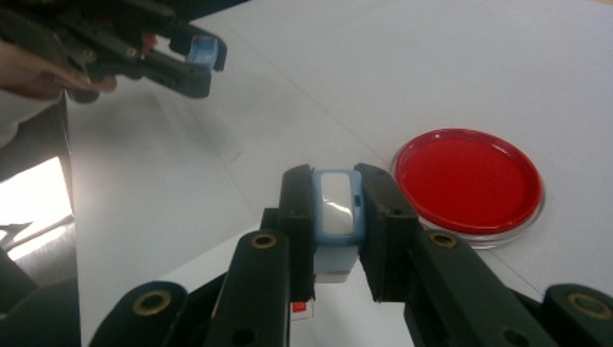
Does the gap between the lens and the surface at (x=560, y=52) exceed 10 cm?
Answer: Yes.
the camera and the dish at (x=469, y=180) more than 30 cm apart?
Answer: No.
What's the camera's distance to the small light-blue block at (x=334, y=217)? No need to be exact.
Answer: 9 cm.
Need depth of the surface at (x=589, y=151) from the camera. No need to be exact.
Answer: 19 cm.
